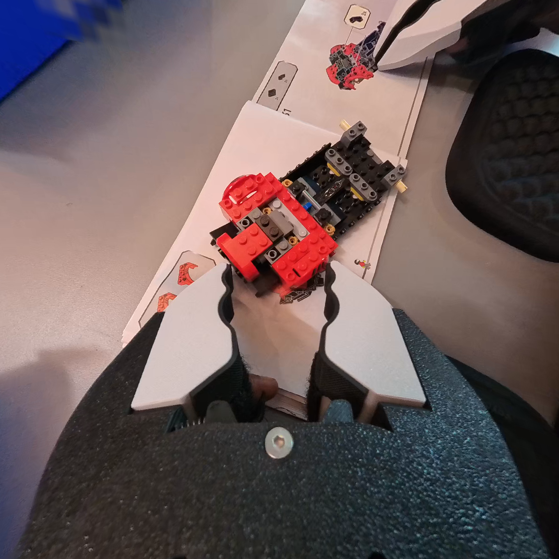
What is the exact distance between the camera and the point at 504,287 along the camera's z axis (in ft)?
0.539

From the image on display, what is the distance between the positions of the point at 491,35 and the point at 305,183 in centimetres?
18.0

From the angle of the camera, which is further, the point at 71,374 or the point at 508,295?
the point at 508,295

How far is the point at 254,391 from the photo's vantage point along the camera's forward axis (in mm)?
133

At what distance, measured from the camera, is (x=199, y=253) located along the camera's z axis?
0.151m

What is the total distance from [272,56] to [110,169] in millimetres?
160

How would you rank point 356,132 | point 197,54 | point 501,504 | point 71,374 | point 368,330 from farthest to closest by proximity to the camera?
point 197,54, point 356,132, point 71,374, point 368,330, point 501,504

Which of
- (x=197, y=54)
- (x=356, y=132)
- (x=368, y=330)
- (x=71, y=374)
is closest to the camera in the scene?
(x=368, y=330)

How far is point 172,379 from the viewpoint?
67 millimetres

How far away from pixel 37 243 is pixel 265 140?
0.161 metres

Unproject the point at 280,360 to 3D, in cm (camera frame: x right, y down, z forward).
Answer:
(0.1, 4.8, 14.0)

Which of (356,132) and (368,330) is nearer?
(368,330)

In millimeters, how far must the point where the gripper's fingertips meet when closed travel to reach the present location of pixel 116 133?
152

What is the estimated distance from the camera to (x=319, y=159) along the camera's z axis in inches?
6.47

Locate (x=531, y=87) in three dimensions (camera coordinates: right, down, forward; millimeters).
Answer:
(200, -152, 186)

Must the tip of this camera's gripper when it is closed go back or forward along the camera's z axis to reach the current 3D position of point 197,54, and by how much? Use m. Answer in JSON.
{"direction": "forward", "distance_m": 0.046}

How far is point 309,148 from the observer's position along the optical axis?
0.572ft

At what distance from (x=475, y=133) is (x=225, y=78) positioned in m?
0.197

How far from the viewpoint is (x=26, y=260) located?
0.142 m

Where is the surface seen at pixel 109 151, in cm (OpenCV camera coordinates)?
(-11.9, -8.9, 16.3)

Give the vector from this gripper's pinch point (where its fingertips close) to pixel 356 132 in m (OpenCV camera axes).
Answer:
(0.053, -0.092, 0.016)

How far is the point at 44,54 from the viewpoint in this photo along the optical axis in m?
0.170

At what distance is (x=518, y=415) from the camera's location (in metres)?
0.126

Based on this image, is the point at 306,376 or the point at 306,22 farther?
the point at 306,22

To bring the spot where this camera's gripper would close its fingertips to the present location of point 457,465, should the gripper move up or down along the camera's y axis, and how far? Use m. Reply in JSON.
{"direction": "down", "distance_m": 0.048}

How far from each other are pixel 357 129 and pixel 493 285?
0.144 meters

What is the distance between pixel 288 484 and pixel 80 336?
0.482 feet
